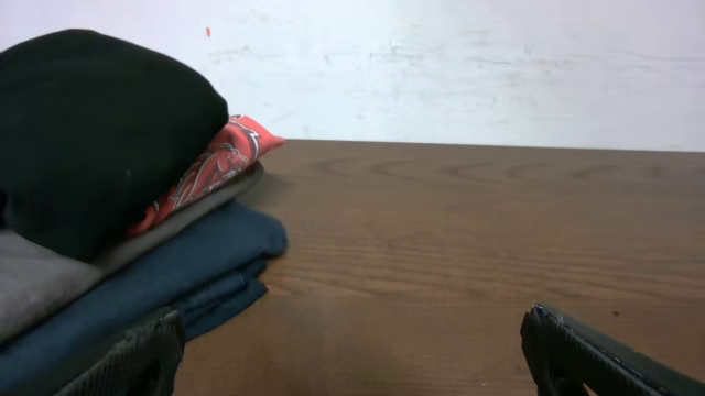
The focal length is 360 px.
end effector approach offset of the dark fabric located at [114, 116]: 14.8 cm
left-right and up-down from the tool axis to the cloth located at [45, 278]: 17.3 cm left, then 5.6 cm down
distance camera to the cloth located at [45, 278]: 19.9 cm
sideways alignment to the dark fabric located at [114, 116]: 14.9 cm left
